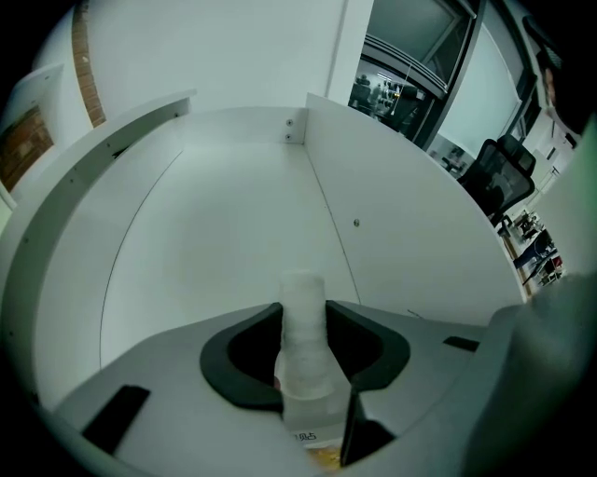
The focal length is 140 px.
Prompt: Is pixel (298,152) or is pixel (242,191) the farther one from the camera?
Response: pixel (298,152)

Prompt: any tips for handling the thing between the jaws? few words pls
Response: Grip gently, keep it upright

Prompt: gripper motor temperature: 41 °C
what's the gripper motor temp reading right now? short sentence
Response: The gripper motor is at 41 °C.

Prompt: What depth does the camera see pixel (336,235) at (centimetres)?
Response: 15.9 centimeters

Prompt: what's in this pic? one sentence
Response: A fisheye view of a gripper with a pale cylindrical object between its jaws in front of an empty white panelled enclosure, with office chairs and windows off to the right.

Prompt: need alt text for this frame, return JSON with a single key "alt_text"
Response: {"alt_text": "Wrist camera view of a gripper with a whitish cylindrical object between its black-edged jaws, facing a white panelled enclosure"}

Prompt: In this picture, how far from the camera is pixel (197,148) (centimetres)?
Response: 23.0 centimeters

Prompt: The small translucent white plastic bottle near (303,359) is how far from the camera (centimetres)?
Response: 8.1 centimeters

